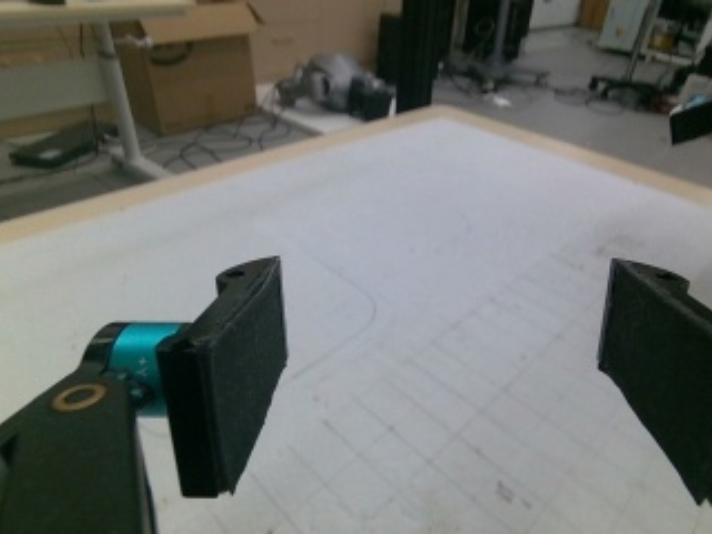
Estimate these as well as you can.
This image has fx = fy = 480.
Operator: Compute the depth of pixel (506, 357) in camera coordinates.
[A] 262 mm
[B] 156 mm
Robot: [A]
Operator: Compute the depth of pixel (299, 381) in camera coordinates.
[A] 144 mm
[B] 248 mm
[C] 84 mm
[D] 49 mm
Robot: [B]
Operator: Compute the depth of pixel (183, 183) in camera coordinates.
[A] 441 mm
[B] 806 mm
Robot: [A]
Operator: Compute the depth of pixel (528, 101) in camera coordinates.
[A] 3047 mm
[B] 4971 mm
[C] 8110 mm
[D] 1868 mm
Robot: [A]
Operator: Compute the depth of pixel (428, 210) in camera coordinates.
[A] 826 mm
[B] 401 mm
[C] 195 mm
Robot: [B]
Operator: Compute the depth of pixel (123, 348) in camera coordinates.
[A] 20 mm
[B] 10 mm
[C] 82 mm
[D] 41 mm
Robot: [C]
